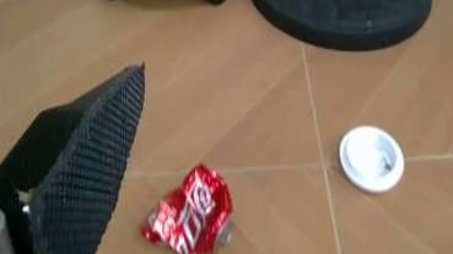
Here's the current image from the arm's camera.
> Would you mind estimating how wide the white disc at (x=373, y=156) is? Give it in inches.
roughly 3.7 in
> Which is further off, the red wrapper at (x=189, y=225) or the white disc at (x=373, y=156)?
The white disc sits farther back.
